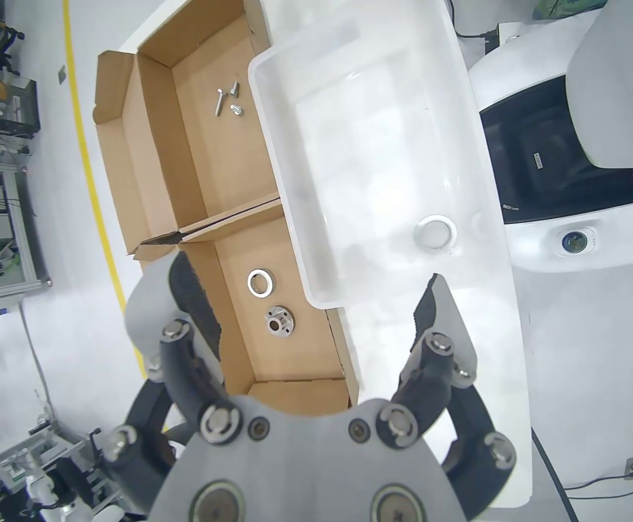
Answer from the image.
From the image, the width of the flanged hub is estimated at 4.9 centimetres.
